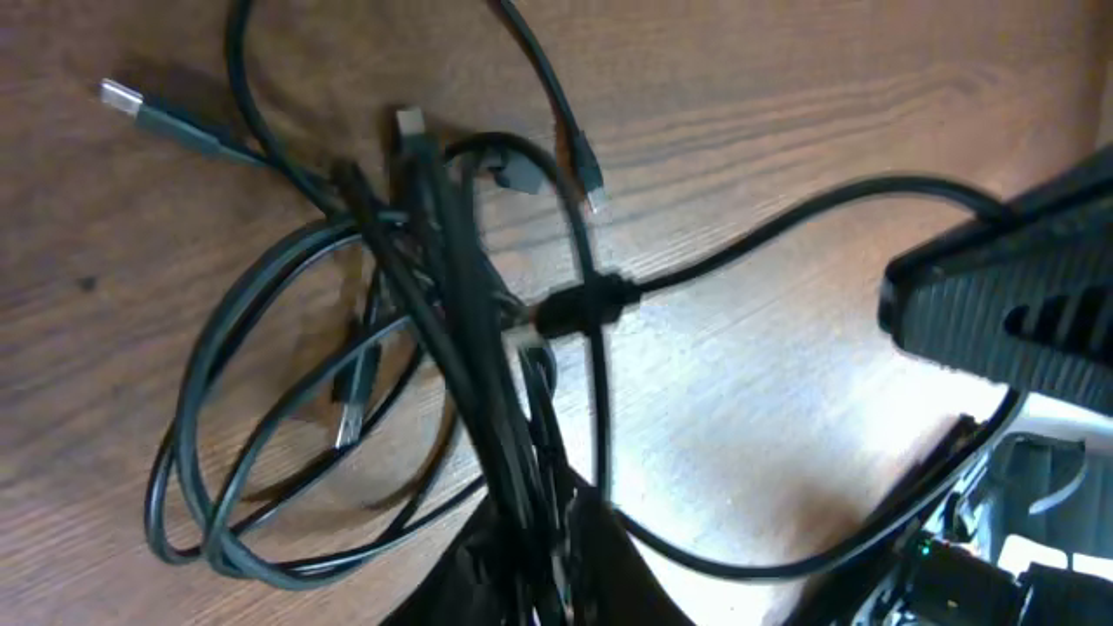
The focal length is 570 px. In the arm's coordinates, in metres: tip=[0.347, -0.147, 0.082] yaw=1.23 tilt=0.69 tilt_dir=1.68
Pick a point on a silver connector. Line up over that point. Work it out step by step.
Silver connector: pixel (122, 98)
Where the gripper would land: (371, 381)
Gap right in the picture ≈ -0.052 m
Gap up in the picture ≈ 0.075 m
Picture right, in the arm's axes = (cos(yaw), sin(yaw)) = (cos(1.23), sin(1.23)) = (0.334, 0.942)
Picture up, in the arm's axes = (-sin(yaw), cos(yaw)) = (-0.942, 0.334)
Move = gap right * picture right + gap up * picture up = -0.052 * (0.334, 0.942) + 0.075 * (-0.942, 0.334) = (-0.088, -0.024) m
New position = tip + move = (0.347, -0.147) + (-0.088, -0.024) = (0.259, -0.171) m
Length of the move = sqrt((-0.088)^2 + (-0.024)^2) = 0.091 m
Lined up before moving (within 0.02 m)? 0.091 >= 0.02, so no
